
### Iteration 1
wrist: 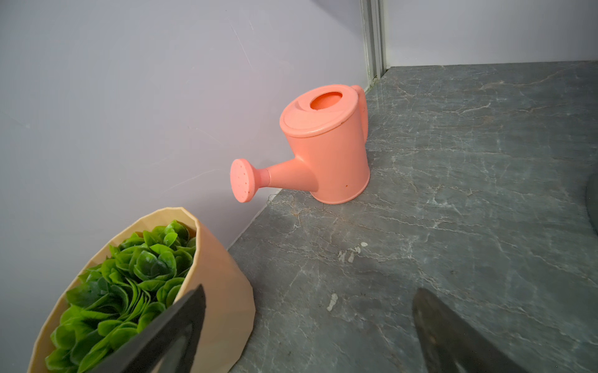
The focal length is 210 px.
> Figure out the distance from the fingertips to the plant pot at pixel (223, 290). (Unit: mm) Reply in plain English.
The plant pot at pixel (223, 290) is 116 mm away.

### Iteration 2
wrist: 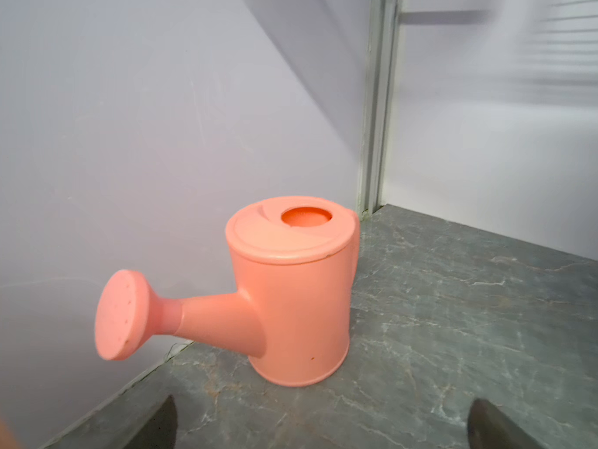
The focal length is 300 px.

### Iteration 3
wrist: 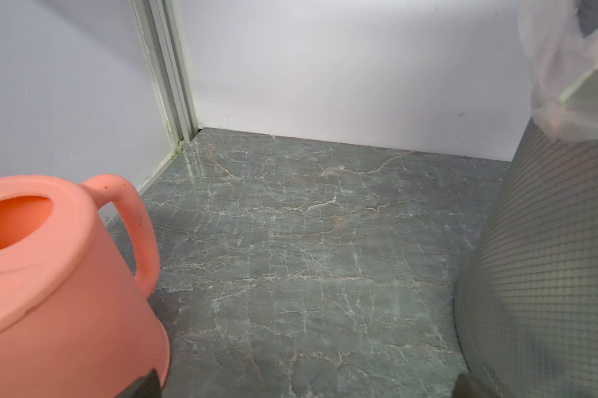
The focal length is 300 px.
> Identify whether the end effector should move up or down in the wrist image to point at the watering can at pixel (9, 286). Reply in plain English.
Nudge it up.
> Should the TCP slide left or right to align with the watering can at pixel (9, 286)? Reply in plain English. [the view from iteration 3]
Pretty sure it's left.
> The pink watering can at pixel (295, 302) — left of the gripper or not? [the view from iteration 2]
Yes.
